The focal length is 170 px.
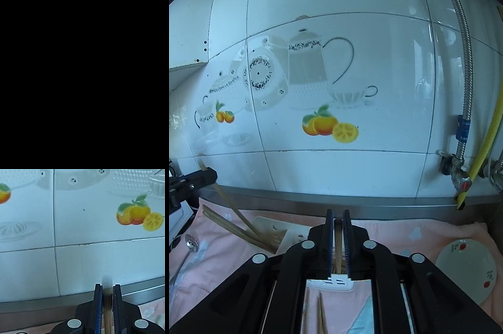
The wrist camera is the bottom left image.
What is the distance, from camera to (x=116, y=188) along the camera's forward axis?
0.800ft

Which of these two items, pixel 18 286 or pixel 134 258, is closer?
pixel 18 286

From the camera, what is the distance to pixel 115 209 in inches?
10.29

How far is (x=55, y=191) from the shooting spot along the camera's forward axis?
227mm

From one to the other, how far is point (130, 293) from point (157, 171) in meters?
0.24

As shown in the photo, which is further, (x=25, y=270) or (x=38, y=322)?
(x=38, y=322)

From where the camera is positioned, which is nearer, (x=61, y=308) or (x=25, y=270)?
(x=25, y=270)

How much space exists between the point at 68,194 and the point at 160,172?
0.15 metres

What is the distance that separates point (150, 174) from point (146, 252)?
15.2cm

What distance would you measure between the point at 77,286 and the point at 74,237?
10.3cm

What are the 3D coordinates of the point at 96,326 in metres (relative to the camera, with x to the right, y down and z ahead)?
(0.006, 0.037, 0.079)

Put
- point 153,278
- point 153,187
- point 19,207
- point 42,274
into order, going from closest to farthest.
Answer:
point 19,207 → point 153,187 → point 42,274 → point 153,278

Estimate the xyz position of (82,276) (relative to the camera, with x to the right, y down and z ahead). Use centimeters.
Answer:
(0.0, 4.6, 31.6)

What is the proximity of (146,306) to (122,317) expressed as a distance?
0.32 meters

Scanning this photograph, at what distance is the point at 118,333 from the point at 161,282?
0.33m

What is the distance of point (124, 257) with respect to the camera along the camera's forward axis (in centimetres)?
31.6

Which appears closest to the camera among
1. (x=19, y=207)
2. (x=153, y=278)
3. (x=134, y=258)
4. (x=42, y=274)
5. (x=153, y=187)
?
(x=19, y=207)

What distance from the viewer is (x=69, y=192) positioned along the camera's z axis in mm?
232

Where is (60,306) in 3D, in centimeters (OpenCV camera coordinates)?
(-4.3, 10.1, 30.9)

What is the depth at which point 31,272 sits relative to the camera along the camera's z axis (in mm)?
284

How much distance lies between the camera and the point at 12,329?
0.31 meters

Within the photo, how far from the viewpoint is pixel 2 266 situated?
0.27 metres

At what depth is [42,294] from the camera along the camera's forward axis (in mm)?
314
